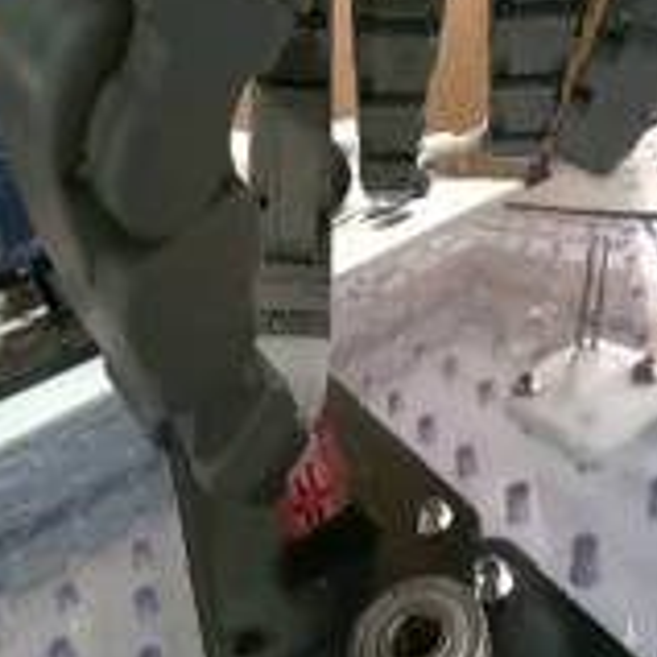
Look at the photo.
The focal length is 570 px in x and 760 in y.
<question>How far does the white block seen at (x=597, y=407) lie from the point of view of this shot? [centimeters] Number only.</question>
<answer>15.7</answer>
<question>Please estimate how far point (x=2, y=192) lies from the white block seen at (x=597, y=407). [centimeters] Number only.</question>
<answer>96.0</answer>
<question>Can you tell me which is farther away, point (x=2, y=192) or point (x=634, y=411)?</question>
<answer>point (x=2, y=192)</answer>
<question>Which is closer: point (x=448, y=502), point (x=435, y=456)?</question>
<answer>point (x=448, y=502)</answer>
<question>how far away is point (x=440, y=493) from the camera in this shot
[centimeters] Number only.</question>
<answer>14.7</answer>
